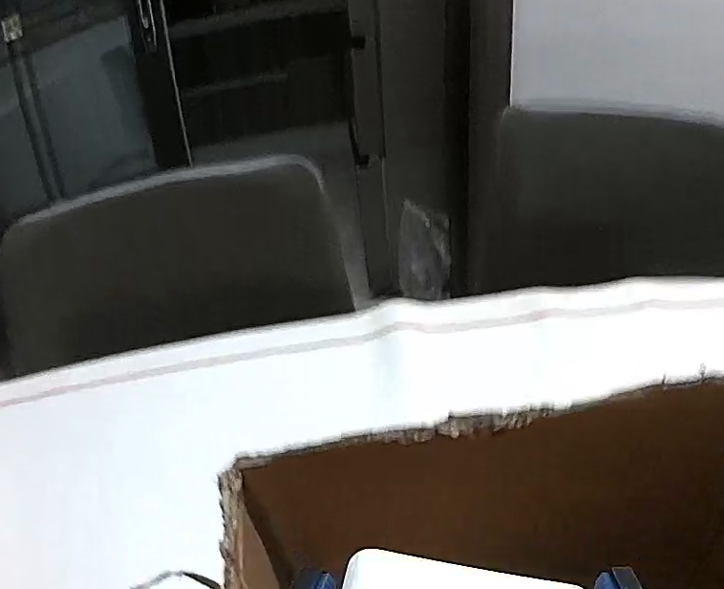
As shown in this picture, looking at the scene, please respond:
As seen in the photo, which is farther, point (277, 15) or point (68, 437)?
point (277, 15)

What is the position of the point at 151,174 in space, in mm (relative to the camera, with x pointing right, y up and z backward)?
(-518, 311, -1366)

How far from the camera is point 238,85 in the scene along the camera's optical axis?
9.713ft

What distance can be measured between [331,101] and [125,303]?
2701 millimetres

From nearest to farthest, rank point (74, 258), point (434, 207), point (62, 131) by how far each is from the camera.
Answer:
point (74, 258)
point (62, 131)
point (434, 207)

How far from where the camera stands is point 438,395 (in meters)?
0.414

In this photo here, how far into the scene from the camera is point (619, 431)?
19.2 cm

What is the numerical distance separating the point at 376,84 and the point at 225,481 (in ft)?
4.589

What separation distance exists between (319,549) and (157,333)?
1.311 feet

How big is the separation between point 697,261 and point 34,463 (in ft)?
2.429

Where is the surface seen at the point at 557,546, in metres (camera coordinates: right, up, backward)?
(0.085, -0.110, -0.231)

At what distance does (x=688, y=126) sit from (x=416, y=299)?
1.156 metres

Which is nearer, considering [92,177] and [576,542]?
[576,542]

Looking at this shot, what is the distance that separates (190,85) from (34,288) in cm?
271.0

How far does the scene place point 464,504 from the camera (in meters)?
0.204

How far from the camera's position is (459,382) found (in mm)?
422

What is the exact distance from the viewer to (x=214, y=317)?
21.84 inches

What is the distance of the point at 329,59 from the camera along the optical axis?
9.596 ft

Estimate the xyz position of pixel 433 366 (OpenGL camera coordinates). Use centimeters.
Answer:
(5.4, -5.4, -43.9)

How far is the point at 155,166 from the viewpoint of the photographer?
1356 mm

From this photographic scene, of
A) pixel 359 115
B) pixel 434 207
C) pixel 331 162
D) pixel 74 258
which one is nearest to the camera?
pixel 74 258

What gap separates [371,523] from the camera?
0.203 m
